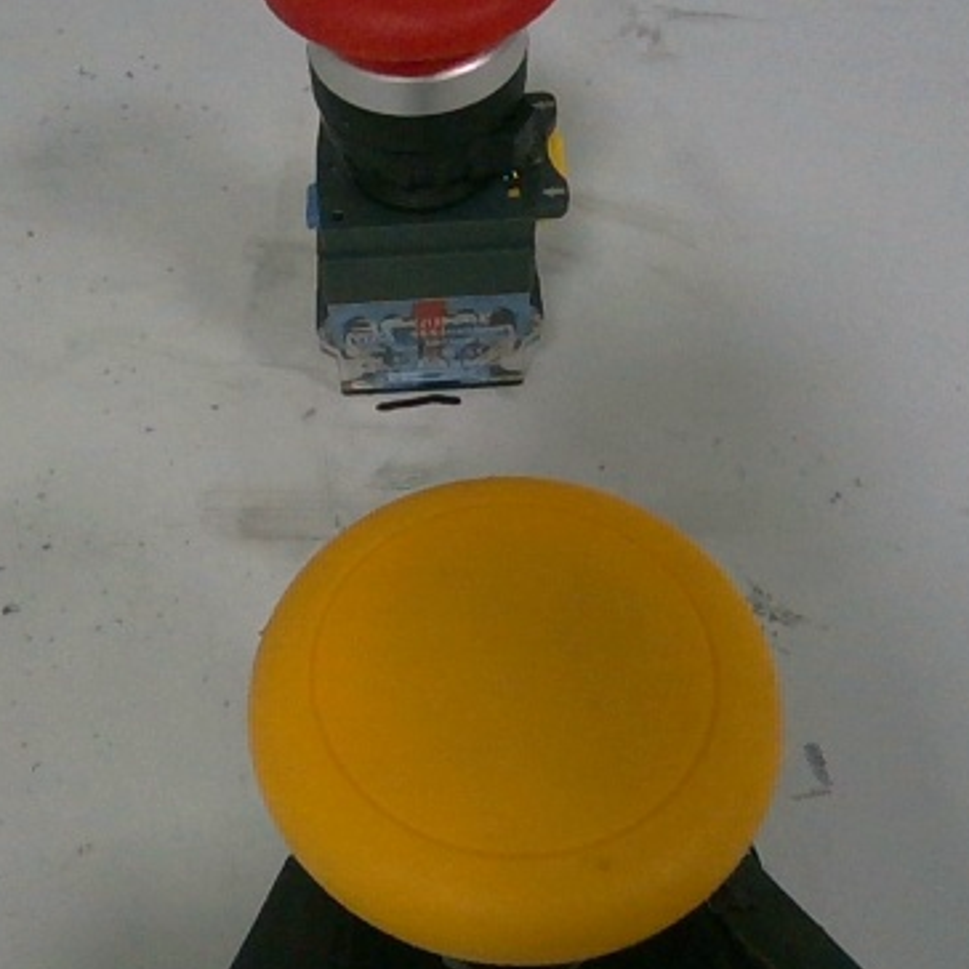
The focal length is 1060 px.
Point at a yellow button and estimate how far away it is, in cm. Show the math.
Position in the image: (515, 685)
Opposite edges: (251, 721), (778, 721)
Apparent size = 778 - 251 = 527 px
Physical size: about 3.5 cm
Distance = focal length * physical size / apparent size = 1060 * 3.5 / 527 = 7.0 cm
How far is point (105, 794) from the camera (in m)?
0.157
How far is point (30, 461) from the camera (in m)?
0.184
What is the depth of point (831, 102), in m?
0.210
